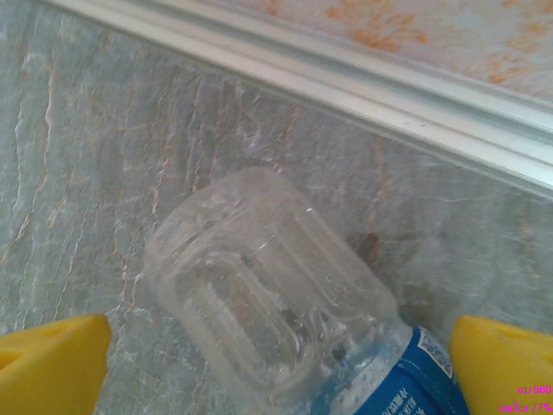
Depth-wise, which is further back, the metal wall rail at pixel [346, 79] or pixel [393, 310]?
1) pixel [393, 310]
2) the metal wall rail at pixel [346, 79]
2
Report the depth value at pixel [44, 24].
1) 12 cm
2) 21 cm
2
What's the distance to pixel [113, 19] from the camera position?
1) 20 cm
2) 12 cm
1
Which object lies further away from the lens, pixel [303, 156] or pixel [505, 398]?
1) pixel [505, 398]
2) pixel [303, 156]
2
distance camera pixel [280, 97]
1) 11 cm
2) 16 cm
2
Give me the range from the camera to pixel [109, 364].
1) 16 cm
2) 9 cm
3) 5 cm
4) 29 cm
1
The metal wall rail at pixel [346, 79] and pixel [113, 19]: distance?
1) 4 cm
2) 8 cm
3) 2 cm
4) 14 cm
4
